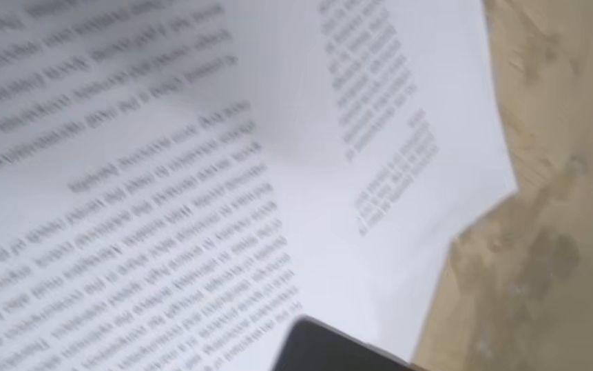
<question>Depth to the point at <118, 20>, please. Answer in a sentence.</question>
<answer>The point at <118, 20> has a depth from the camera of 12.0 cm.</answer>
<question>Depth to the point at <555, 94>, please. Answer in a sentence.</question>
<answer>The point at <555, 94> has a depth from the camera of 26.1 cm.</answer>
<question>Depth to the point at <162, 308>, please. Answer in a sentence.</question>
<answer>The point at <162, 308> has a depth from the camera of 13.5 cm.</answer>
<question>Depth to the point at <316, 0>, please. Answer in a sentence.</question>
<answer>The point at <316, 0> has a depth from the camera of 16.0 cm.</answer>
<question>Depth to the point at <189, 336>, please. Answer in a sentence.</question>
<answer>The point at <189, 336> has a depth from the camera of 14.2 cm.</answer>
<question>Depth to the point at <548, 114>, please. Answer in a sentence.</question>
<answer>The point at <548, 114> has a depth from the camera of 26.1 cm.</answer>
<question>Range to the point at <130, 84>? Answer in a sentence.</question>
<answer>Seen from the camera, the point at <130, 84> lies at a depth of 12.3 cm.</answer>
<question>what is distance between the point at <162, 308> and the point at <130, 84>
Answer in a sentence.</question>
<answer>The real-world distance between the point at <162, 308> and the point at <130, 84> is approximately 6.2 cm.</answer>
